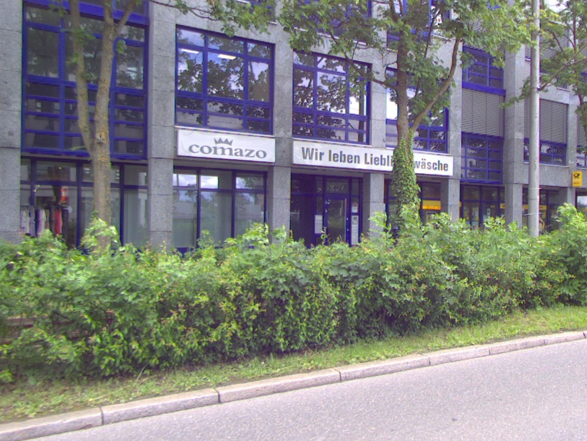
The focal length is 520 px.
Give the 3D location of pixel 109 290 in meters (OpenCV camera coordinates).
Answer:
(-1.66, 0.61, 4.80)

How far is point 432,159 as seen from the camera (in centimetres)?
1919

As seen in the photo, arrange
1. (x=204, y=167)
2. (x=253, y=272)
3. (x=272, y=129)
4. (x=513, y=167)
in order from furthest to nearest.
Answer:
1. (x=513, y=167)
2. (x=204, y=167)
3. (x=272, y=129)
4. (x=253, y=272)

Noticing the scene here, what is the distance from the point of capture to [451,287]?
22.1 ft

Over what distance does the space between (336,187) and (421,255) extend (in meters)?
16.1

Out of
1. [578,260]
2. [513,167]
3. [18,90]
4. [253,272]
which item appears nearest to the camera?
[253,272]

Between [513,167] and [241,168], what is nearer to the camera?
[241,168]

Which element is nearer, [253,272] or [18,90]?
[253,272]

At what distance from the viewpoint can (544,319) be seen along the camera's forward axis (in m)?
7.02

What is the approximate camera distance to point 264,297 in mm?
5402

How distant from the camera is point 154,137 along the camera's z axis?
14.6m

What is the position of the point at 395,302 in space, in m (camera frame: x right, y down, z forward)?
(1.25, 0.97, 6.25)

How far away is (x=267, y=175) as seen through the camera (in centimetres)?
1652

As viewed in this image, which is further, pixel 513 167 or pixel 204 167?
pixel 513 167

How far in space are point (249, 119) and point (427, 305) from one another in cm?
1086

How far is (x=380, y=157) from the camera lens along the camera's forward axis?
18.1 meters

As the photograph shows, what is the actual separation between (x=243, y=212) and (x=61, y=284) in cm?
1424

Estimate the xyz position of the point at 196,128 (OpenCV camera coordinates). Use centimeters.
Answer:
(-278, -252, 1495)

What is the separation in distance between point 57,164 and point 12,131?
390 centimetres

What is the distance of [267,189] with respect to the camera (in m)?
16.6

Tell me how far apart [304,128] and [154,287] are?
1271 cm

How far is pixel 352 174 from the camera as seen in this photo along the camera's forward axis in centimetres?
2095

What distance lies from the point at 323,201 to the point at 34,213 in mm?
9953
